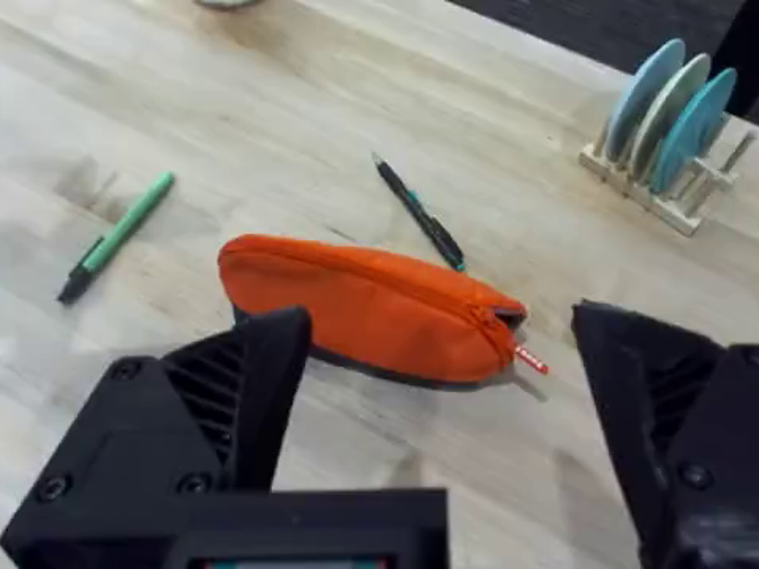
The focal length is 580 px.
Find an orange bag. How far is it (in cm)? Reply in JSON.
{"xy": [411, 321], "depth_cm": 40.4}
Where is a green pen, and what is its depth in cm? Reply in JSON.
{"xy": [109, 242], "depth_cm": 49.7}
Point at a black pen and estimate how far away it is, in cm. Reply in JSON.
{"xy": [429, 223], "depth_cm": 51.8}
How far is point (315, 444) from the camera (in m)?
0.439
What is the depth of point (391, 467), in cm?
43.4
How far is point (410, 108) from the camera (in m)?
0.584
